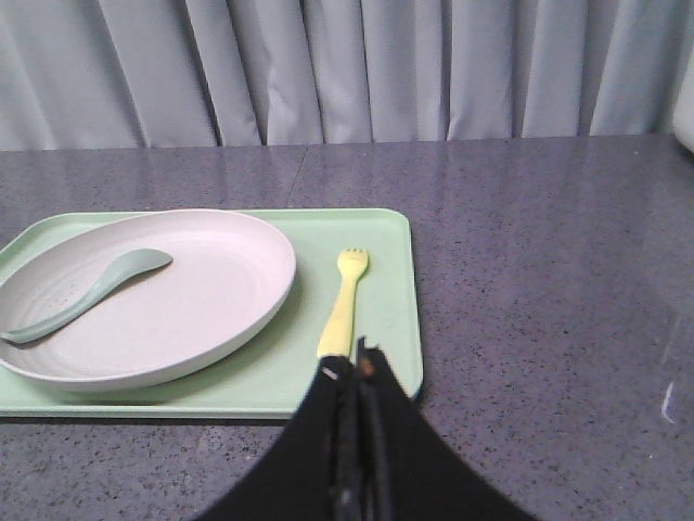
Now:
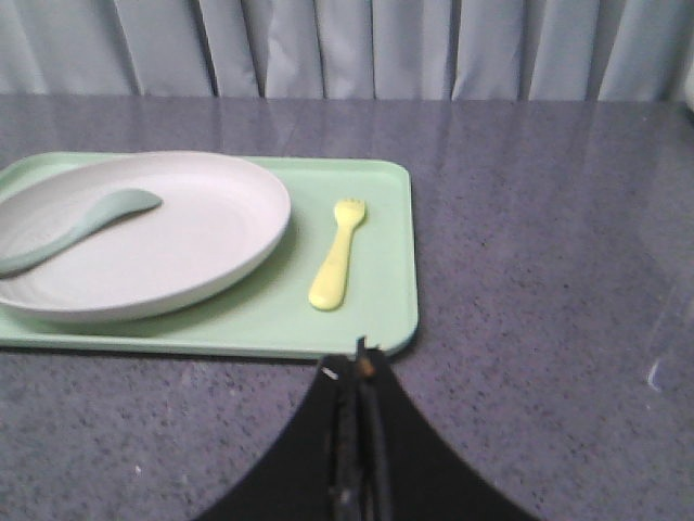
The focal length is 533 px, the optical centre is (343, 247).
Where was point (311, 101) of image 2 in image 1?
[312, 147]
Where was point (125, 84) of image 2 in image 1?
[132, 137]
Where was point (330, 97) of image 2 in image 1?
[329, 142]
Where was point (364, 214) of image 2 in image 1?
[367, 264]
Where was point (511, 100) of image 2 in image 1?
[505, 138]
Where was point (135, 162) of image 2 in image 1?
[145, 222]
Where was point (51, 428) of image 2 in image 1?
[77, 500]
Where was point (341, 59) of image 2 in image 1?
[338, 105]
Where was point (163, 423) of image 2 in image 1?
[183, 493]
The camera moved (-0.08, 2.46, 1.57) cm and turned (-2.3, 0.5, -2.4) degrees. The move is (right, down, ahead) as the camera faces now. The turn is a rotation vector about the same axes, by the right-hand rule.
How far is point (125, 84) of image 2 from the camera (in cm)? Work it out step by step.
Same point in image 1: (132, 137)
Lens distortion: small
Corrected for the turn = (132, 137) rotated by (2.3, -0.5, 2.4) degrees = (130, 105)
Parallax in y = 105 - 84 = 21 px
Pixels from centre = 105 - 247 = -142 px
Depth = (focal length × move down - pixels from centre × move ahead) / parallax = (533 × 2.46 - (-142) × 1.57) / 21 = (1311.18 - (-222.94)) / 21 = 1534.12 / 21 = 73.1 cm
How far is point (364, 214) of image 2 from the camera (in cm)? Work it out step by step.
Same point in image 1: (367, 264)
Lens distortion: small
Corrected for the turn = (367, 264) rotated by (2.3, -0.5, 2.4) degrees = (362, 243)
Parallax in y = 243 - 214 = 29 px
Pixels from centre = 243 - 247 = -4 px
Depth = (focal length × move down - pixels from centre × move ahead) / parallax = (533 × 2.46 - (-4) × 1.57) / 29 = (1311.18 - (-6.28)) / 29 = 1317.46 / 29 = 45.4 cm
